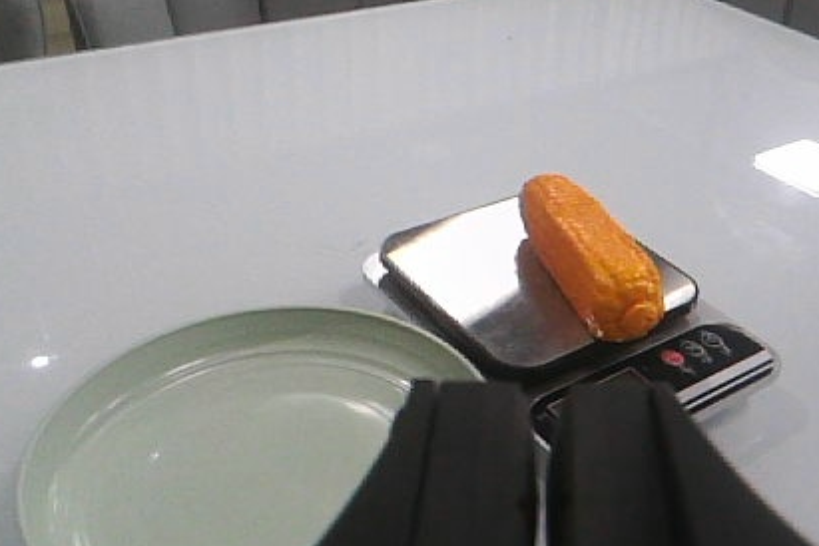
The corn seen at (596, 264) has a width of 4.3 cm.
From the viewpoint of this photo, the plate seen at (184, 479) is 42.8 cm away.
